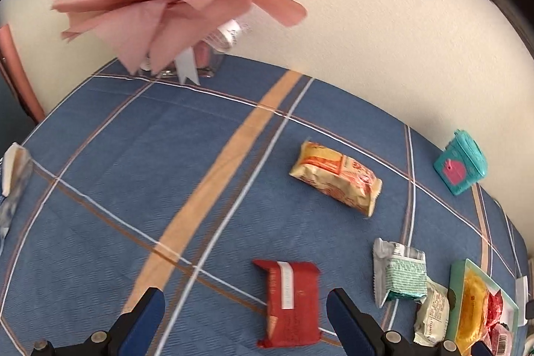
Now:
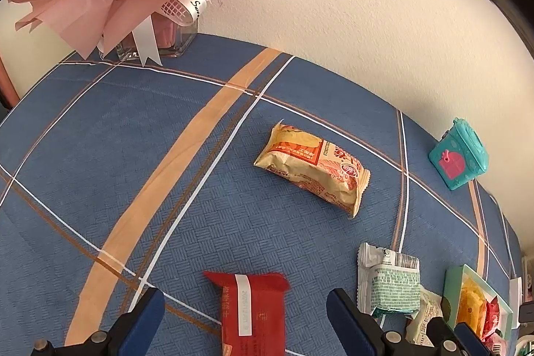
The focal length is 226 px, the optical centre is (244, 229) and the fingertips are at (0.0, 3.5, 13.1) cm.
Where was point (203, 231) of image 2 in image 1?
[249, 227]
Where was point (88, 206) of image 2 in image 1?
[142, 205]
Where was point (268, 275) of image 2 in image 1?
[303, 262]
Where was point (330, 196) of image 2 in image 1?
[349, 200]
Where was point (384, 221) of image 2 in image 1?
[394, 221]
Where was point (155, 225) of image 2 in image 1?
[207, 222]
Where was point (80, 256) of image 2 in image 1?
[136, 247]
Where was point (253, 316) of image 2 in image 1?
[294, 292]
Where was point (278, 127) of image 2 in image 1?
[306, 144]
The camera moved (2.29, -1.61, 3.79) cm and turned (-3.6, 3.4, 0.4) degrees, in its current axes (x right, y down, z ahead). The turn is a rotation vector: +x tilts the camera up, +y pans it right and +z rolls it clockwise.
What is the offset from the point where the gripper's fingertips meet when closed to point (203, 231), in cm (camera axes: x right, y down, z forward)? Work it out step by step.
Same point in image 1: (249, 227)
Lens distortion: small
Corrected for the turn = (249, 227) rotated by (3.6, -3.4, -0.4) degrees = (236, 213)
Parallax in x = 236 - 203 = 33 px
Pixels from centre = 236 - 244 = -8 px
Depth = (focal length * move right - pixels from centre * move ahead) / parallax = (226 * 2.29 - (-8) * 3.79) / 33 = (517.54 - (-30.32)) / 33 = 547.86 / 33 = 16.6 cm
Right of the camera = (x - centre x) * depth / focal length = (203 - 244) * 16.6 / 226 = -3.0 cm
Down from the camera = (y - centre y) * depth / focal length = (231 - 229) * 16.6 / 226 = 0.1 cm
Offset = (right, down, depth) - fingertips = (-3.0, 0.1, 16.6) - (0.0, 3.5, 13.1) = (-3.0, -3.4, 3.5) cm
Between the fingers? no
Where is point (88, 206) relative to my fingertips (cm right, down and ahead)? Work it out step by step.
Same point in image 1: (142, 205)
Lens distortion: too large to triangulate
Depth by eye: about 16.3 cm
Right of the camera: about -13.6 cm
Down from the camera: about -2.1 cm
Offset = (right, down, depth) - fingertips = (-13.6, -2.1, 16.3) - (0.0, 3.5, 13.1) = (-13.6, -5.6, 3.2) cm
Between the fingers? no
